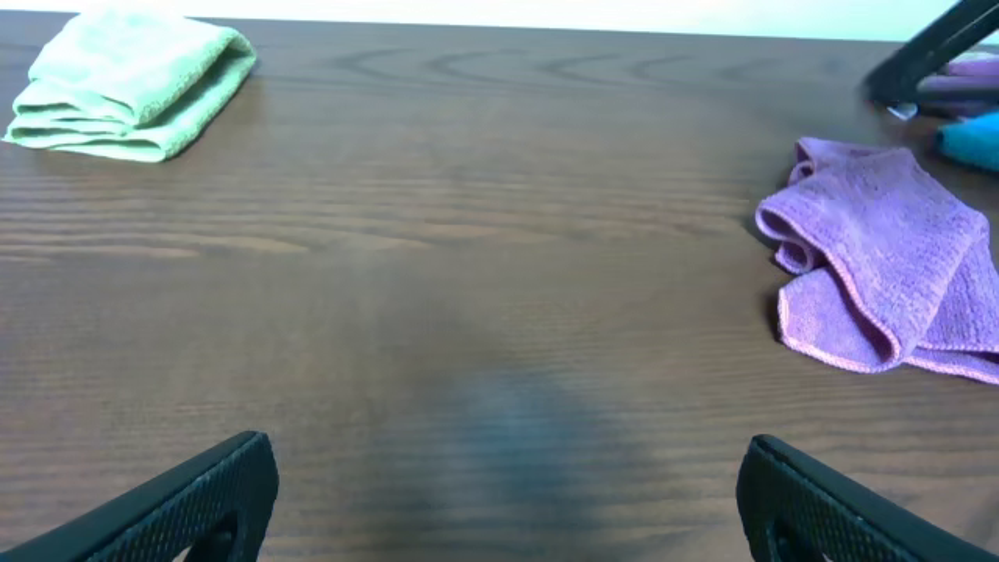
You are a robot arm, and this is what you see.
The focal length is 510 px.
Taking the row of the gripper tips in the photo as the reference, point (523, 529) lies below it.
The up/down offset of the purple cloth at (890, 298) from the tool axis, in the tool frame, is 6.1 cm down.
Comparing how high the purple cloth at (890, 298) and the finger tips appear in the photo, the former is higher.
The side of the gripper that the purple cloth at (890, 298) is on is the right.
